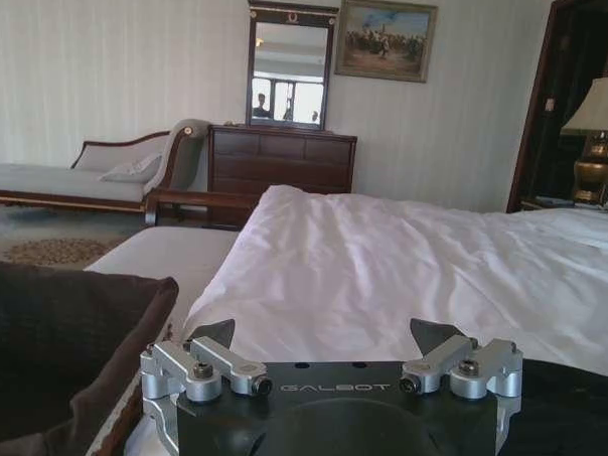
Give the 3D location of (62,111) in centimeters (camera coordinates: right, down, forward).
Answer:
(-201.4, -97.6, 330.4)

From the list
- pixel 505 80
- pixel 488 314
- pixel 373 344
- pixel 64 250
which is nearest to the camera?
pixel 373 344

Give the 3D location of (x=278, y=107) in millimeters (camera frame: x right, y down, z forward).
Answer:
(-216, -1017, 3370)

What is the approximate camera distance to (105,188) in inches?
109.07

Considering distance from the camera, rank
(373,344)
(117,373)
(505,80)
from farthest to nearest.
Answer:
1. (505,80)
2. (373,344)
3. (117,373)

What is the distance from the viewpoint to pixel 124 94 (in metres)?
3.302

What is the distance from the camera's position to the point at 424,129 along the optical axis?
3.473m

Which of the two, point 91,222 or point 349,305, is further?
point 91,222

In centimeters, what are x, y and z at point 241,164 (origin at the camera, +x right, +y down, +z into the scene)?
(-47.7, -48.0, 302.7)

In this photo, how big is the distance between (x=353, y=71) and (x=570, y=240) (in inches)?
98.64

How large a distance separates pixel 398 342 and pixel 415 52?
3330 mm

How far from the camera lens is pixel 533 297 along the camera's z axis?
2.319 ft

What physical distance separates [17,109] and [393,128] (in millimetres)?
3162

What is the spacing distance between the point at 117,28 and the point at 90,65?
37.5 centimetres

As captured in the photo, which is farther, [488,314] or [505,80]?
[505,80]

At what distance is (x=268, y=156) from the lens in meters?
3.021

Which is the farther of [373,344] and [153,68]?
[153,68]

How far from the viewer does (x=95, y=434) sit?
0.939ft

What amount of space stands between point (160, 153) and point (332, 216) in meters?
2.065

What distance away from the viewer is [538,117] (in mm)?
3336

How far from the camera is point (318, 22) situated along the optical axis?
3.213 meters

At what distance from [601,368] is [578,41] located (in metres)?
3.583

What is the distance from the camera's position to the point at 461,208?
361.5 cm
